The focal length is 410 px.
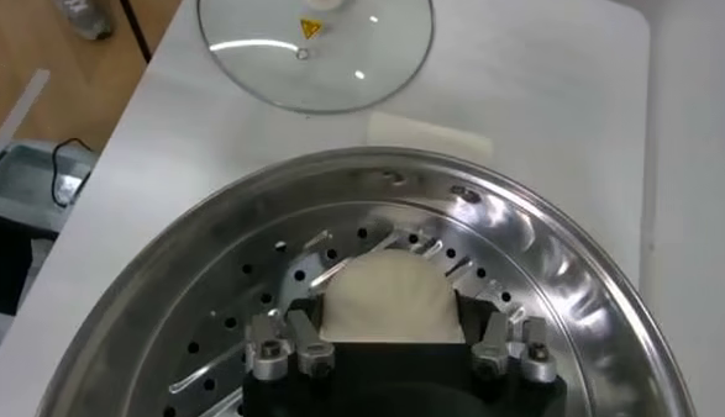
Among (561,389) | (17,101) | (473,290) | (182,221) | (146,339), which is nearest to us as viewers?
(561,389)

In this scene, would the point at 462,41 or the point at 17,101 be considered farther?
the point at 17,101

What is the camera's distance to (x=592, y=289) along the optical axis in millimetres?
219

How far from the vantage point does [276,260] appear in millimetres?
258

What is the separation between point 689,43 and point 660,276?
299mm

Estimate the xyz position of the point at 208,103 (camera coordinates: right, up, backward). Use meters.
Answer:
(-0.167, 0.114, -0.447)

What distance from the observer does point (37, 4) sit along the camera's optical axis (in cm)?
130.9

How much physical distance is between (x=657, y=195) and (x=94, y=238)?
0.61 meters

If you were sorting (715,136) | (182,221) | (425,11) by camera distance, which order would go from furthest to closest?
1. (425,11)
2. (715,136)
3. (182,221)

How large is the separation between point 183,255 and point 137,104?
0.31 meters

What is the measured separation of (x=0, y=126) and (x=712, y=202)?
1606mm

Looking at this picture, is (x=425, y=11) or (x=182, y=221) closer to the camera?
(x=182, y=221)

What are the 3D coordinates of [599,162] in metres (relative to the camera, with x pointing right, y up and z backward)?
(0.289, 0.056, -0.490)

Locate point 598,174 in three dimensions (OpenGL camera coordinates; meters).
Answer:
(0.285, 0.041, -0.485)

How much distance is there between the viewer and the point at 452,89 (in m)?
0.49

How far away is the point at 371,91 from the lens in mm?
465

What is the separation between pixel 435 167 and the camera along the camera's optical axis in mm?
228

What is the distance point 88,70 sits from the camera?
126.2 cm

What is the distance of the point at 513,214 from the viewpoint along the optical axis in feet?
0.76

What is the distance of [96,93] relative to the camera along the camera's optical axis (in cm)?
124.4

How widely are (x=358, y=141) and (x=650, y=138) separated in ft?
1.24

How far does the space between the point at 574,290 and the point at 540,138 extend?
1.004 ft
